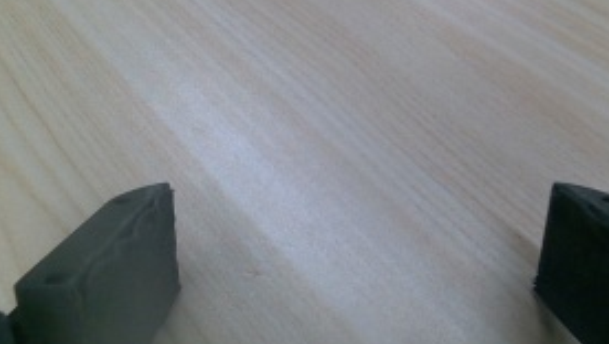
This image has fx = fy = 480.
As for the point at 449,31 and the point at 190,188, the farther away is the point at 449,31.
Between the point at 142,62 and the point at 87,215, the lens is nearest to the point at 87,215.
From the viewpoint of this photo, the point at 237,67 is 13.4 cm away.
For the point at 453,111 versus the point at 261,278, closer to the camera is the point at 261,278.
Straight-line distance, the point at 449,31 to the point at 142,62: 8.8 cm.
The Euclidean distance from the point at 190,188 to the point at 453,111 measures 6.9 cm.
A string stretched from the point at 237,67 to the point at 261,278 would measure 6.1 cm.
